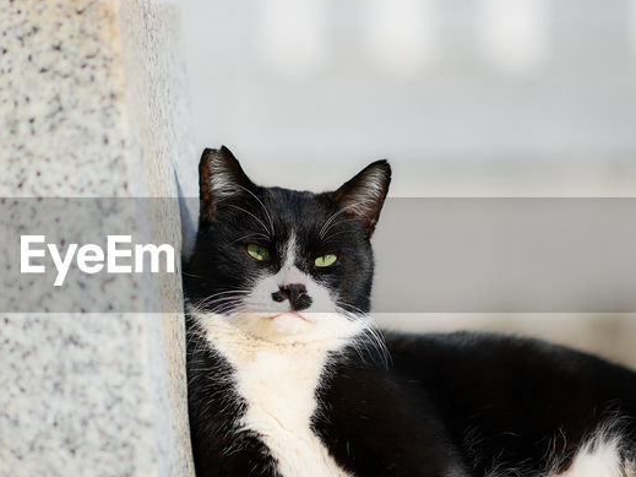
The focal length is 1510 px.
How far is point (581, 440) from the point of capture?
2960mm

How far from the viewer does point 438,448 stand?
2.77 m

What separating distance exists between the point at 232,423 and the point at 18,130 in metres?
0.71

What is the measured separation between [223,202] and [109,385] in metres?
0.68

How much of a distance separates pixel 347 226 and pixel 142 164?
71cm

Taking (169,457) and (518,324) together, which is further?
(518,324)

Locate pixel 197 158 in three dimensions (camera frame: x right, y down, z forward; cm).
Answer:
(-26, -17, 325)

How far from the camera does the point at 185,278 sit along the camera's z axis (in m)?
3.00

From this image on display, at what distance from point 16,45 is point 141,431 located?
2.18 feet

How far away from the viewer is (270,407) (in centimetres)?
283

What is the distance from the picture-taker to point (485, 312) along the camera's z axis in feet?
20.6

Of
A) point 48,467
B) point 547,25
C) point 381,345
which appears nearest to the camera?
point 48,467

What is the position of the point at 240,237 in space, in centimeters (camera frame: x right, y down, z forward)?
(-15, 0, 297)

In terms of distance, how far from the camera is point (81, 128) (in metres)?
2.45

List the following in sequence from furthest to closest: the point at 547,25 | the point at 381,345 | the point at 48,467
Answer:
the point at 547,25 → the point at 381,345 → the point at 48,467

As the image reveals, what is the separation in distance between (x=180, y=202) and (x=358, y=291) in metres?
0.45

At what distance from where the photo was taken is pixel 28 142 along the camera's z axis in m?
2.44

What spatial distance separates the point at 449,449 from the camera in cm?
281

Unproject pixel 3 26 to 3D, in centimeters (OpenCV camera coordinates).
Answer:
(-52, -35, 247)

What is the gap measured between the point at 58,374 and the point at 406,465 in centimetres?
69

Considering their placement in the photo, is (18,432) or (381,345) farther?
(381,345)

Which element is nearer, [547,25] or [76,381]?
[76,381]

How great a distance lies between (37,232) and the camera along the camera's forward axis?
7.94 feet
